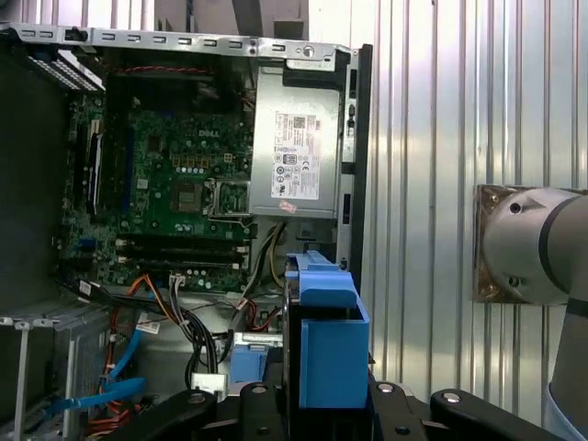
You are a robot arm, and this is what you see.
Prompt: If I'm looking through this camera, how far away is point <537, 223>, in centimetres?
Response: 41.2

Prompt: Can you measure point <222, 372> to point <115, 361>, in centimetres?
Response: 12.4

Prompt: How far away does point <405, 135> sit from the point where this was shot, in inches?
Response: 19.7

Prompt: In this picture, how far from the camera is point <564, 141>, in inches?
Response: 19.7

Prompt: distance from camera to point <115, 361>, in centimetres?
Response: 40.7

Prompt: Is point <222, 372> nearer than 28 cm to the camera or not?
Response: Nope

